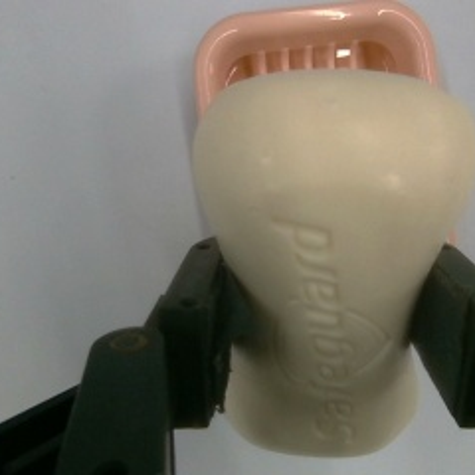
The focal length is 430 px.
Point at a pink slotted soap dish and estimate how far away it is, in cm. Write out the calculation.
Location: (315, 46)
Edges: (195, 69), (430, 38)
Span in pixels = √((430 - 195)² + (69 - 38)²) = 237 px
Actual span ≈ 8.9 cm
Depth = focal length · actual span / span in pixels = 430 · 8.9 / 237 = 16.1 cm
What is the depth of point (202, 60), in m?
0.156
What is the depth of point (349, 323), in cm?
8.2
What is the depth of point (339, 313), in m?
0.081
